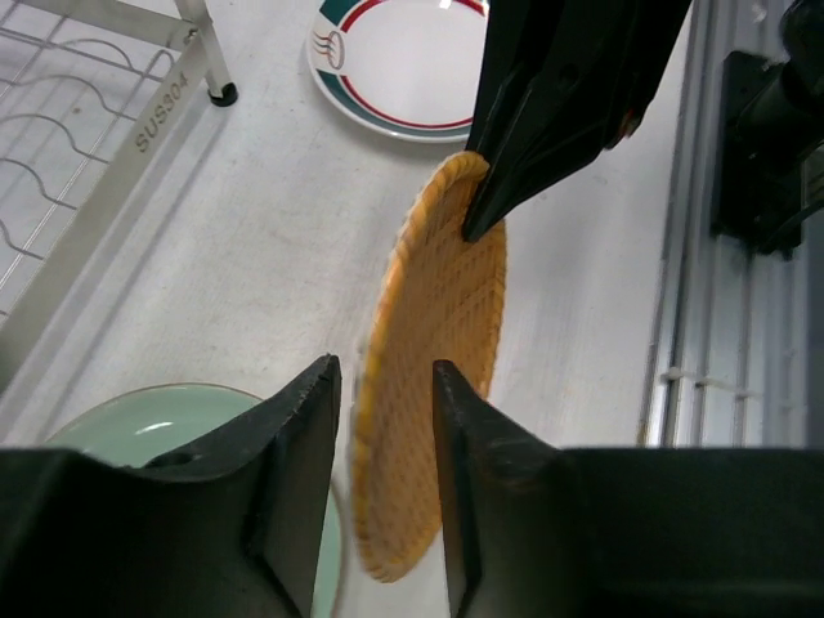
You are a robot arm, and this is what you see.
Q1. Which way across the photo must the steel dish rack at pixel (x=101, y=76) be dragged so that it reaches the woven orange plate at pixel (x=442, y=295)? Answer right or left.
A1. right

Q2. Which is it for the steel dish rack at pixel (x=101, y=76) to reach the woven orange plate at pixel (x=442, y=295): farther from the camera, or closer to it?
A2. closer

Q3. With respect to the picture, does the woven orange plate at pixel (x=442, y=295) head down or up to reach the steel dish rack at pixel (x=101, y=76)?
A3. up

